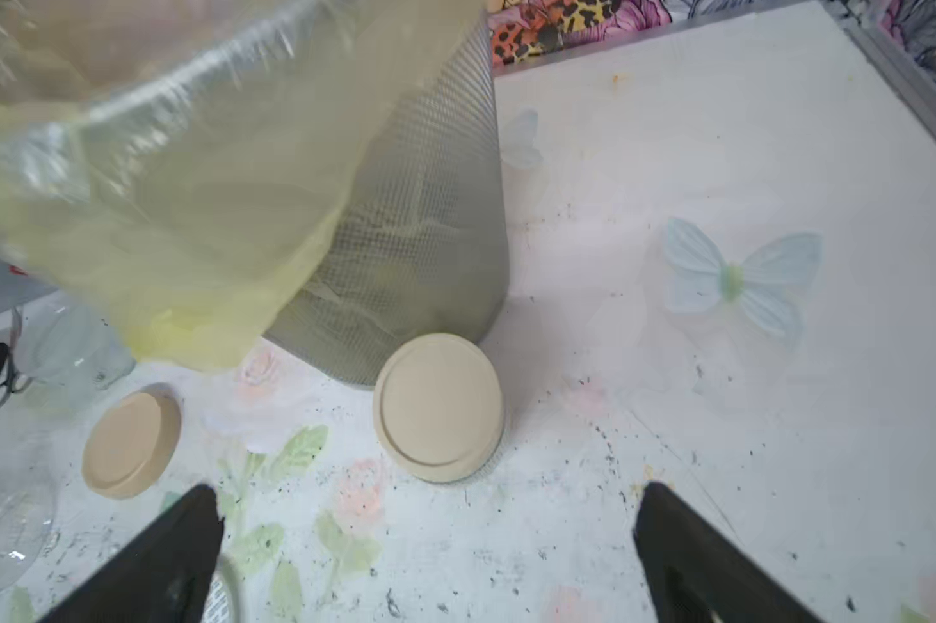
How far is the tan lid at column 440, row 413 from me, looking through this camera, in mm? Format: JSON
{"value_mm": 267}
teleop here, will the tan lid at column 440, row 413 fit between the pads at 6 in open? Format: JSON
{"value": true}
